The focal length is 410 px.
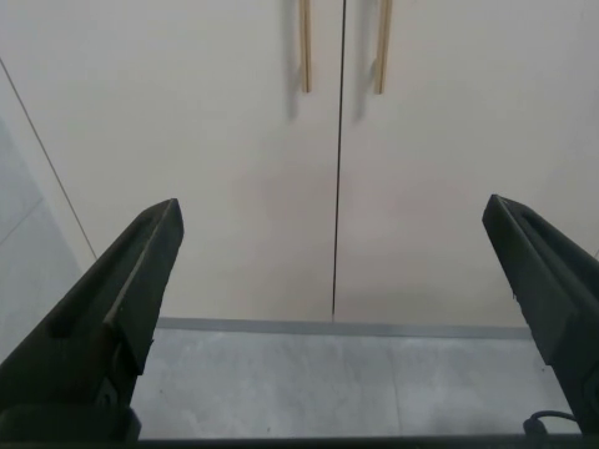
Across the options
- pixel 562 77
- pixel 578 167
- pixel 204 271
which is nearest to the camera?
pixel 562 77

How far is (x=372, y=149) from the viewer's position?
0.535m

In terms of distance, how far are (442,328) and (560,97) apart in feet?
1.744

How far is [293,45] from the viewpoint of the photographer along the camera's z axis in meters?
0.454

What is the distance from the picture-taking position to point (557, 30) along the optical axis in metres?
0.435

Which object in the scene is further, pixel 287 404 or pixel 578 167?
pixel 287 404

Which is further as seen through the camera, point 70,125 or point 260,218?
point 260,218

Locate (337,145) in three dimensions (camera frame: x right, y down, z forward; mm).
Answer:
(48, -104, 533)

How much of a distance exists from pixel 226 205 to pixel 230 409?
422 millimetres

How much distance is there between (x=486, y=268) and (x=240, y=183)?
43.1cm

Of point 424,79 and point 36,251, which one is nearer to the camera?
point 424,79

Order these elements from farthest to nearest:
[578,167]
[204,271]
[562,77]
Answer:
[204,271]
[578,167]
[562,77]

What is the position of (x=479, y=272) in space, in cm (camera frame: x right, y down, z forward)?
(30.5, 8.2, 68.5)

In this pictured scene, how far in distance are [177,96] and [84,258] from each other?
359 millimetres

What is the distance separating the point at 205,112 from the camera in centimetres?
50.8

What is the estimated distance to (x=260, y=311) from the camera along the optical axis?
0.763m

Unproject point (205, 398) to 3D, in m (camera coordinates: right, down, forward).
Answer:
(-0.187, 0.342, 0.793)

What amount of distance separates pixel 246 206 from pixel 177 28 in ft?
0.823

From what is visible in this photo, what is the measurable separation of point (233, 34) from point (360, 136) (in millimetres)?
193

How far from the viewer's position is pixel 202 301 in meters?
0.747

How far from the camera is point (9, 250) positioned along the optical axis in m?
0.538

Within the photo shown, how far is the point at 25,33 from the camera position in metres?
0.452

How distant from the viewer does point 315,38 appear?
17.59 inches
